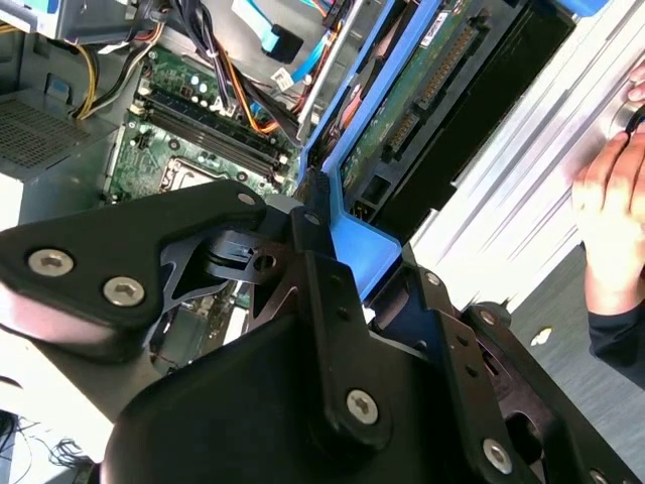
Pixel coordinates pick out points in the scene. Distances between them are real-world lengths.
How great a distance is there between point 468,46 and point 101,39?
259mm

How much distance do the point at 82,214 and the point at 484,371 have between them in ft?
0.296

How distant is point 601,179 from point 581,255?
1.245 meters

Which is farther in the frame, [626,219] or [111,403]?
[626,219]

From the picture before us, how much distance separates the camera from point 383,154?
130mm

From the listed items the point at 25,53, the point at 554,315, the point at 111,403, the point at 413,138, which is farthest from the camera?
the point at 554,315

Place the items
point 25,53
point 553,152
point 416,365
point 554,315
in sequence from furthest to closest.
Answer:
point 554,315 > point 553,152 > point 25,53 > point 416,365

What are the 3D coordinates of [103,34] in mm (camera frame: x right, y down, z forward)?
(-149, -140, 270)

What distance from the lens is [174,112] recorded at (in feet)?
1.253

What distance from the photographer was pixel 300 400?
0.220 ft

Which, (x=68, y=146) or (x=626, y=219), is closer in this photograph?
(x=68, y=146)

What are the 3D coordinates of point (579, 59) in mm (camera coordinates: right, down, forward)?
(249, -173, 380)

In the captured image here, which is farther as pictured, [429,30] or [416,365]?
[429,30]

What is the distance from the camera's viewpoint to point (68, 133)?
13.96 inches

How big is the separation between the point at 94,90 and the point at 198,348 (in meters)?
0.269

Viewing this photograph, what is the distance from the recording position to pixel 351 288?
0.298ft

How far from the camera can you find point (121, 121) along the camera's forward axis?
1.332ft

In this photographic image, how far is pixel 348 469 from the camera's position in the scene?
6.0 centimetres

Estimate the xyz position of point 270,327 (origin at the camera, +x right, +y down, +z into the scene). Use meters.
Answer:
(-0.010, 0.017, 0.079)

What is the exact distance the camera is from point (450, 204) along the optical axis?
0.454 m

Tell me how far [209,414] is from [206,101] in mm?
369

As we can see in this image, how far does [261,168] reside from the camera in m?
0.410

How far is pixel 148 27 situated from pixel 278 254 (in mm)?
317
